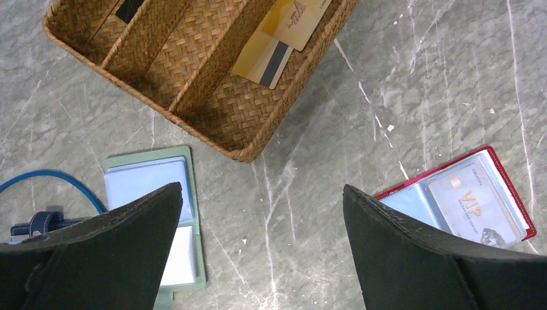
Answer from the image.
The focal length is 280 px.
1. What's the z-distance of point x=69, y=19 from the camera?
29.7 cm
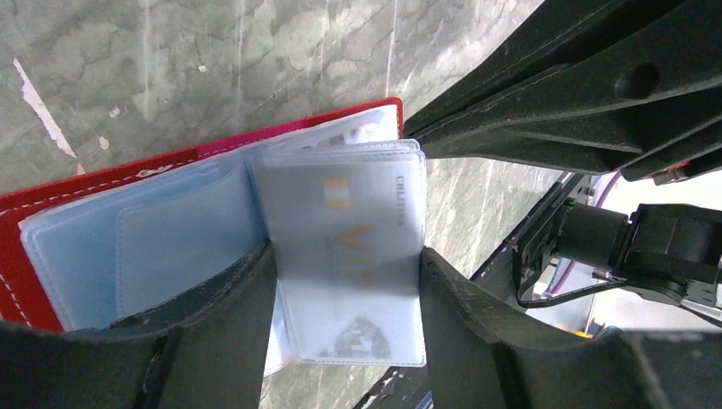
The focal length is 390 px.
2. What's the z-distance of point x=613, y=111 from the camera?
12.4 cm
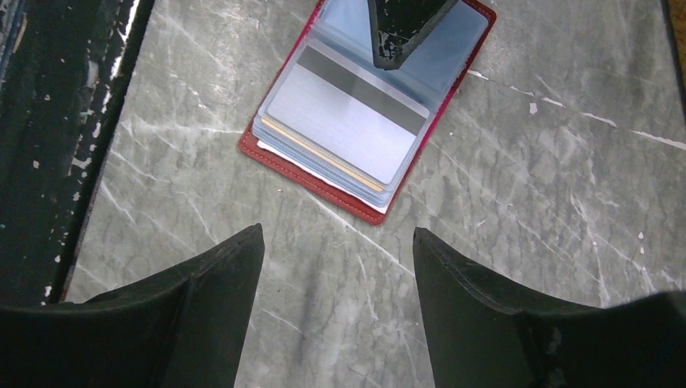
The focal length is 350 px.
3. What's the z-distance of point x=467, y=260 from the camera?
10.5 cm
